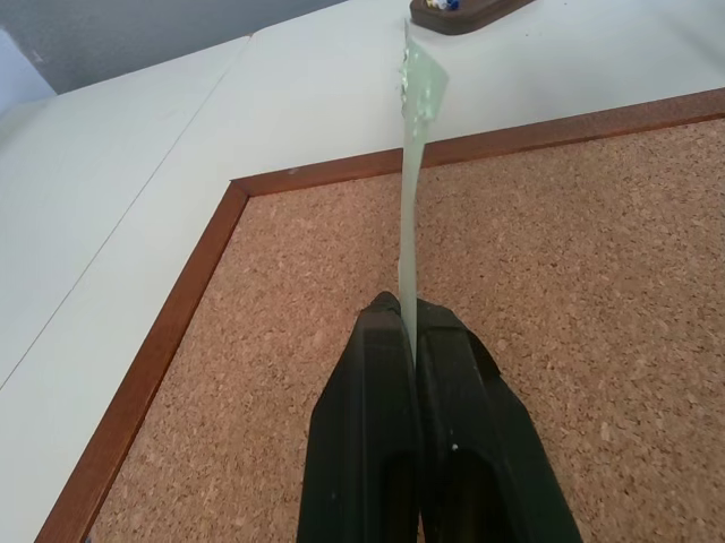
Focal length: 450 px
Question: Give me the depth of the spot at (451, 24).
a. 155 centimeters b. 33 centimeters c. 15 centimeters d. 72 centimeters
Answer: b.

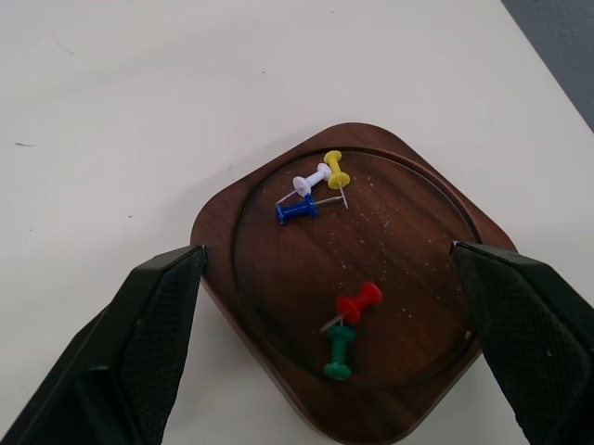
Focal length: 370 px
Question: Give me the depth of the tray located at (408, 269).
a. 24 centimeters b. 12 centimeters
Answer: b.

